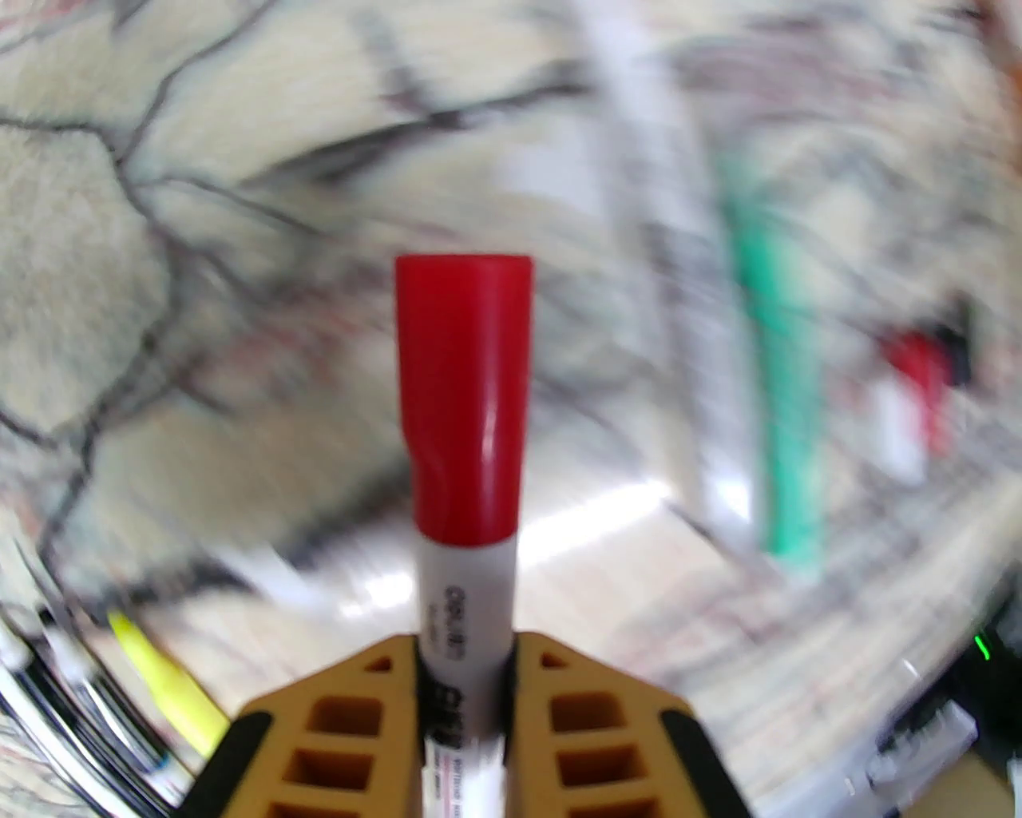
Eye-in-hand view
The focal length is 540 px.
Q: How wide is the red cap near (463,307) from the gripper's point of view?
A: About 1.5 cm
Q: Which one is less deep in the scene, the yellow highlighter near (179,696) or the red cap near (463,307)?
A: The red cap
